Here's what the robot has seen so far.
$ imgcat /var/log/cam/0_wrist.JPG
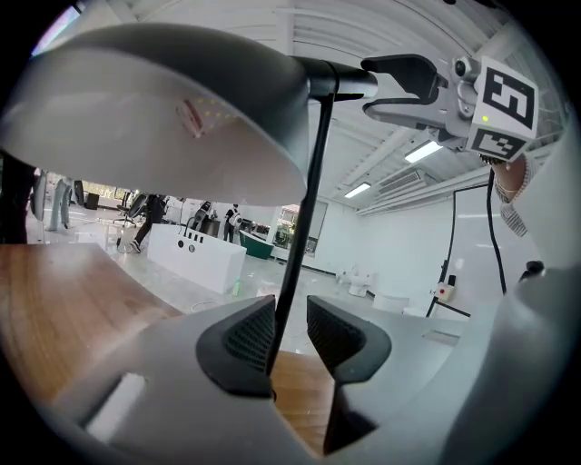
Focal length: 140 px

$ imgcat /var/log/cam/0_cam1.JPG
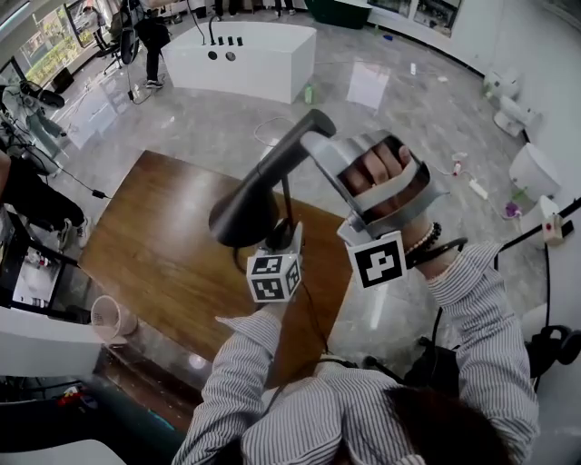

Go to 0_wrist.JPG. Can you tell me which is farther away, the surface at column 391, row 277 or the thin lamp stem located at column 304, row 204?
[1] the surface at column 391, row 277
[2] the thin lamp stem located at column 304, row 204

1

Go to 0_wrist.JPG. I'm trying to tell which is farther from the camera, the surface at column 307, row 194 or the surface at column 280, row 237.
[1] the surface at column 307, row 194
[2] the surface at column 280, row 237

2

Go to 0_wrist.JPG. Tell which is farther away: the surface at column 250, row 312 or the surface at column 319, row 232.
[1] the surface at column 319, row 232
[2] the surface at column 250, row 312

1

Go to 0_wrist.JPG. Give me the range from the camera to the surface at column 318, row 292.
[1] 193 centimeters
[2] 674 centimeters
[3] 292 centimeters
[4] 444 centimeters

3

